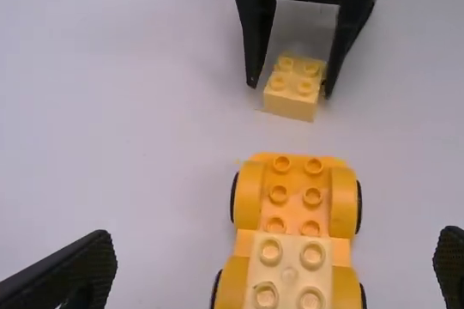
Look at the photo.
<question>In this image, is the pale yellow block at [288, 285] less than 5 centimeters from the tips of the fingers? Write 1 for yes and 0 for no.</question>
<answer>1</answer>
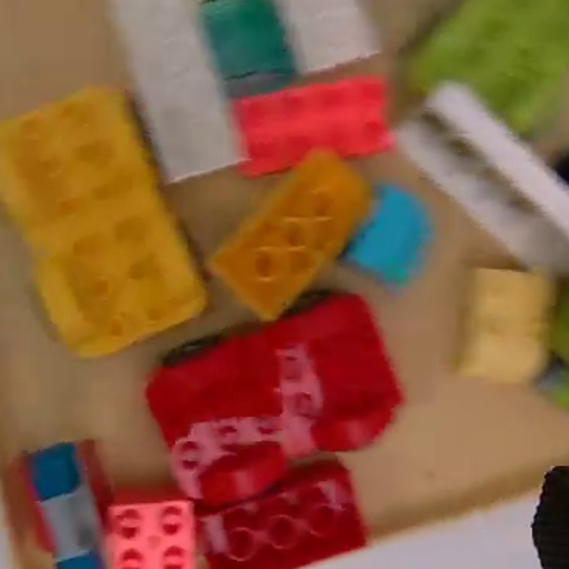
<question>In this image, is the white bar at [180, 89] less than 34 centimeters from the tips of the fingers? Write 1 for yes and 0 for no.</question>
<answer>1</answer>
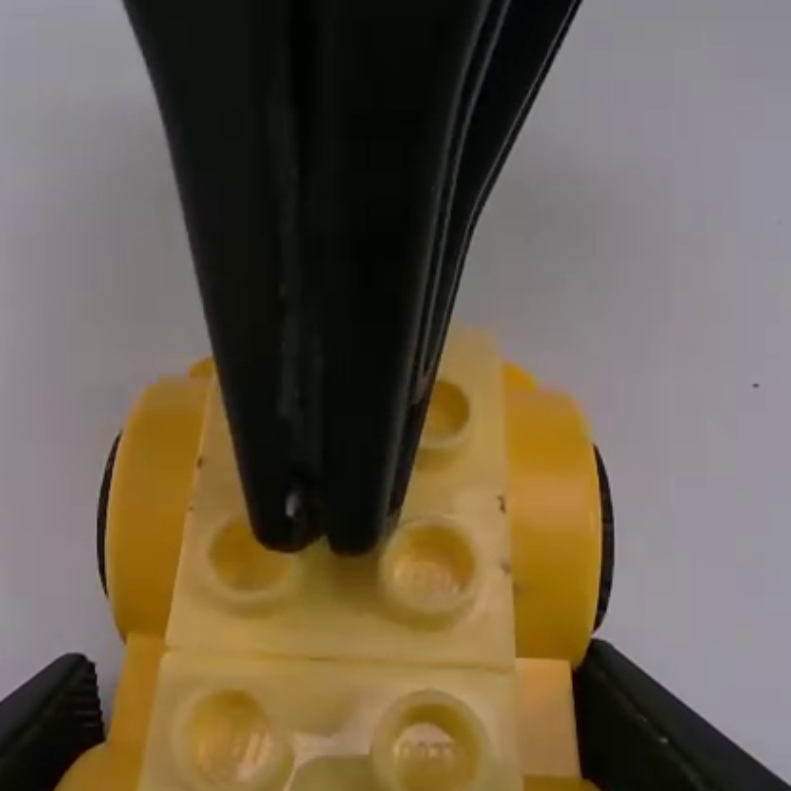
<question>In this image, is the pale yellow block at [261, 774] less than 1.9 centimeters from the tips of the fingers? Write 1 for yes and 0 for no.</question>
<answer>0</answer>
